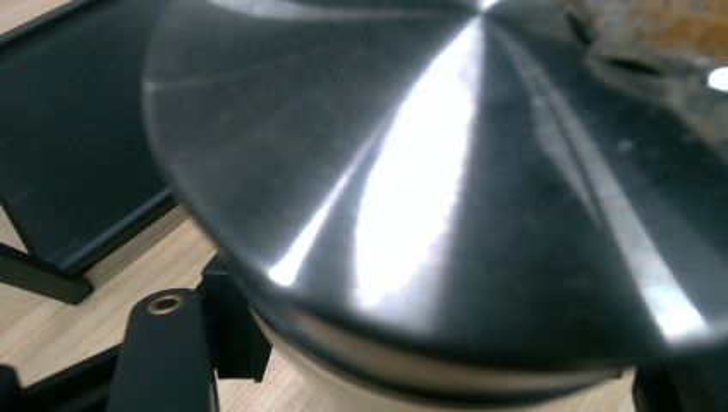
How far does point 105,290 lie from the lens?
0.18 m

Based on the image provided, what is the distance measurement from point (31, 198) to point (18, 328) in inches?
2.95

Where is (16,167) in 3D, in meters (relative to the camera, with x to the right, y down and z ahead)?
(-0.206, -0.023, 0.219)

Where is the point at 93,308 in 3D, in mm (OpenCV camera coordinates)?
(-131, 49, 178)

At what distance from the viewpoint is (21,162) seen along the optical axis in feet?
0.72

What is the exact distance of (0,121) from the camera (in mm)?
238

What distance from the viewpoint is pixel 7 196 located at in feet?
0.68

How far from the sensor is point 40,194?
208 millimetres

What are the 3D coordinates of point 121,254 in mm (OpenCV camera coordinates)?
(-126, 25, 192)

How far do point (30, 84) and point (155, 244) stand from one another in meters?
0.17

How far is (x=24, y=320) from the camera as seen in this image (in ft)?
0.57

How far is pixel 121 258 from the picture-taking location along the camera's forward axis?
19.1 cm

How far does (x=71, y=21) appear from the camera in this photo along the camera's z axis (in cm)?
29.1

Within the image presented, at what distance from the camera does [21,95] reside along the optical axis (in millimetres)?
251
